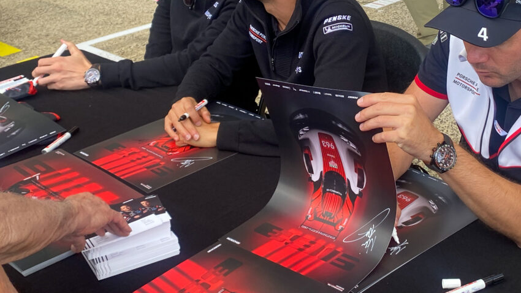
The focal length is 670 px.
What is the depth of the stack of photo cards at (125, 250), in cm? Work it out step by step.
Edge pixels: (82, 252), (171, 223)
Actual size ≈ 22.1 cm
Size in the image = √((171 − 82)² + (252 − 223)²) = 94 px
Distance from the camera = focal length × actual size ÷ size in the image = 670 × 22.1 ÷ 94 = 157.5 cm
